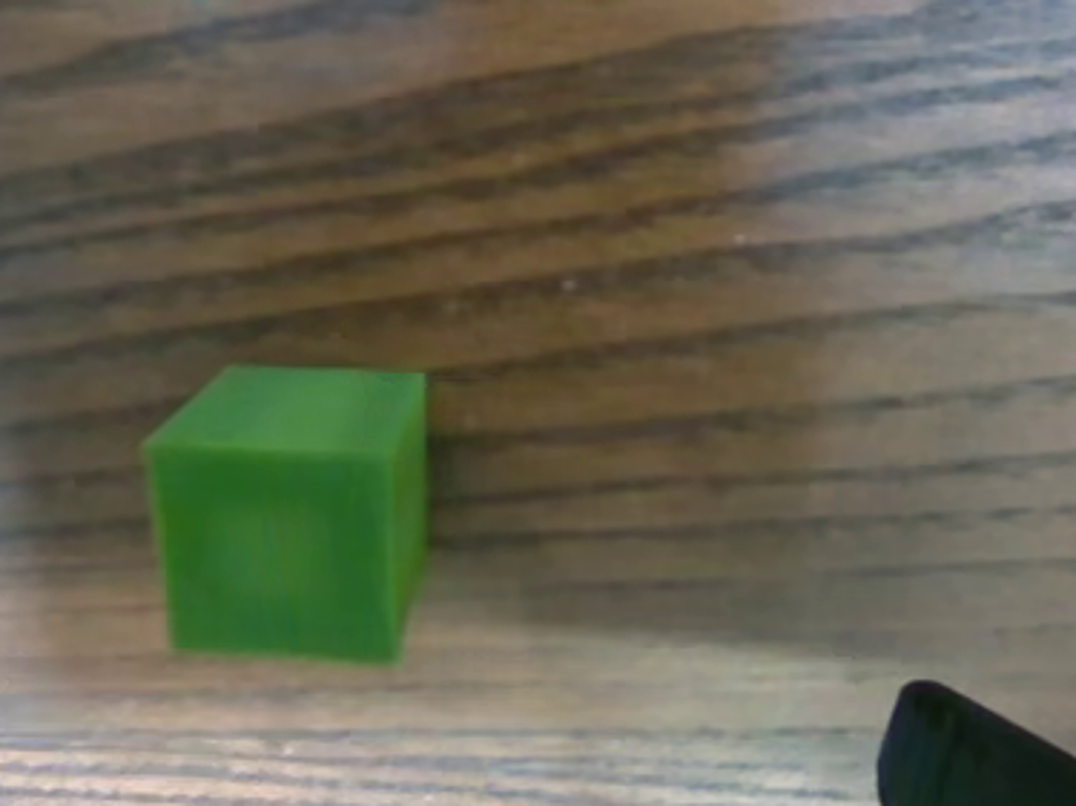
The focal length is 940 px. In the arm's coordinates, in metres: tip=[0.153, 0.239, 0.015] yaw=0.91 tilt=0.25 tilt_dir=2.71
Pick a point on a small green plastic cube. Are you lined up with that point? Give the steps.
Small green plastic cube: at (282, 514)
Spot straight below the gripper: (475, 576)
Offset right in the picture ≈ -0.017 m
Offset up in the picture ≈ 0.021 m
Picture right, in the arm's axes = (cos(yaw), sin(yaw)) = (cos(0.91), sin(0.91)) = (0.614, 0.790)
Picture up, in the arm's axes = (-sin(yaw), cos(yaw)) = (-0.790, 0.614)
Move = offset right × picture right + offset up × picture up = -0.017 × (0.614, 0.790) + 0.021 × (-0.790, 0.614) = (-0.027, -0.001) m
Goal = tip + move = (0.153, 0.239) + (-0.027, -0.001) = (0.126, 0.238) m
Length of the move = √((-0.027)² + (-0.001)²) = 0.027 m
Lined up (within 0.02 m)? 0.027 ≥ 0.02, so no
